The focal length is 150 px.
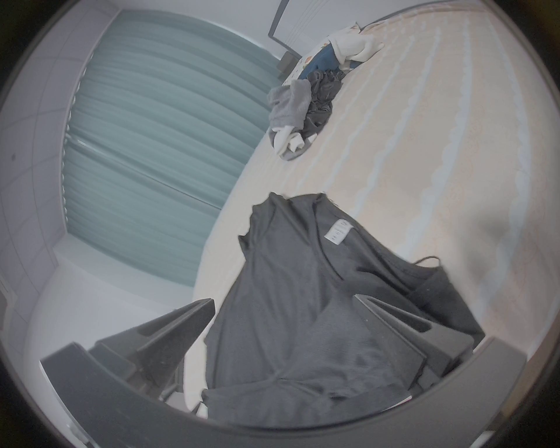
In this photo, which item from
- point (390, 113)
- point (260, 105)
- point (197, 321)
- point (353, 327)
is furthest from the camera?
point (260, 105)

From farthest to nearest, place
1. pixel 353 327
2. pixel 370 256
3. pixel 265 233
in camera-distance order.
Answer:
1. pixel 265 233
2. pixel 370 256
3. pixel 353 327

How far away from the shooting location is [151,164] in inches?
48.66

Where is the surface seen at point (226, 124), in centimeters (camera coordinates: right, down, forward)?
(-53.4, -100.6, 130.9)

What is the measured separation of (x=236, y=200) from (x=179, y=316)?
0.860m

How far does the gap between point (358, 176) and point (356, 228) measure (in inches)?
3.07

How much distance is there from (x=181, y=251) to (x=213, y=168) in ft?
4.061

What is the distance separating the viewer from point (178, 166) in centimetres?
135.8

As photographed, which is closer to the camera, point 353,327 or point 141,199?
point 353,327

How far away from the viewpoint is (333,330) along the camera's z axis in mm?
117

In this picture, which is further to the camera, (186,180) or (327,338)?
(186,180)

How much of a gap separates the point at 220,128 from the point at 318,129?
142.0cm

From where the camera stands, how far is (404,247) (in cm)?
11.0

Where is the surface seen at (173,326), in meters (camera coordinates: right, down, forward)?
(-0.048, 0.047, 0.052)

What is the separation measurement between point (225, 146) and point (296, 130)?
1370 millimetres

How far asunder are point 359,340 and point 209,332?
1.717 feet

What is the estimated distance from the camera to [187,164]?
138.4 cm

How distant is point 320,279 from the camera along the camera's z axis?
0.552 ft

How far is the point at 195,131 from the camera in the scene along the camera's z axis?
1247 mm

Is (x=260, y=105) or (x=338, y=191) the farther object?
(x=260, y=105)

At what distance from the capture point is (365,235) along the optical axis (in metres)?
0.147

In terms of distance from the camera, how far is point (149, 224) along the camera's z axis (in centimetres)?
153.2

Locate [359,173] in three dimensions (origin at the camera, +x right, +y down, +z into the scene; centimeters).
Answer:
(10.8, -6.8, 18.4)
